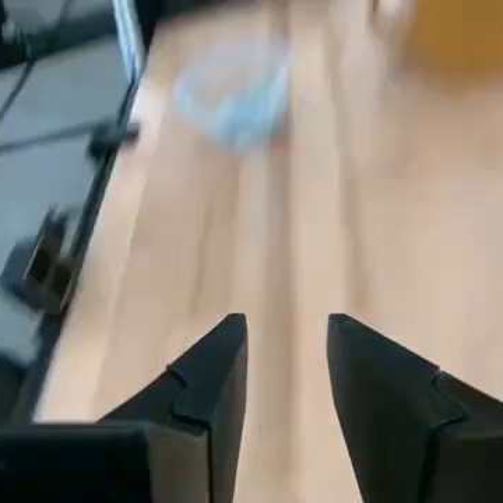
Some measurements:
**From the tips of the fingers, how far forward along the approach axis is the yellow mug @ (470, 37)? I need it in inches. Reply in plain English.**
Ignoring sideways offset, the yellow mug @ (470, 37) is ahead of the fingertips along the gripper's pointing direction by 11.0 inches.

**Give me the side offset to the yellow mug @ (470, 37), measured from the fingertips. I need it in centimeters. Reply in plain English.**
The lateral move that lines the hand up with the yellow mug @ (470, 37) is 16.1 centimeters to the right.

